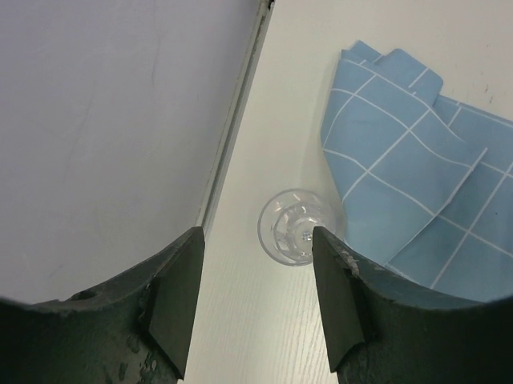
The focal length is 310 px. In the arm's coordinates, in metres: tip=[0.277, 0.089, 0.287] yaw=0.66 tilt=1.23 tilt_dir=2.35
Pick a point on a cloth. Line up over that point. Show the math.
Cloth: at (421, 160)
Going straight down, the gripper lands at: (327, 272)
Offset right in the image ≈ 0.126 m
Offset up in the image ≈ 0.129 m
Image right, in the arm's axes = (cos(yaw), sin(yaw)) = (cos(0.66), sin(0.66)) = (0.790, 0.613)
Image up, in the arm's axes = (-sin(yaw), cos(yaw)) = (-0.613, 0.790)
Move = offset right · image right + offset up · image up = 0.126 · (0.790, 0.613) + 0.129 · (-0.613, 0.790) = (0.020, 0.179) m
Goal = tip + move = (0.277, 0.089) + (0.020, 0.179) = (0.297, 0.268) m
Distance to move = √(0.020² + 0.179²) = 0.180 m
Lined up to begin with (within 0.02 m)? 0.180 ≥ 0.02, so no
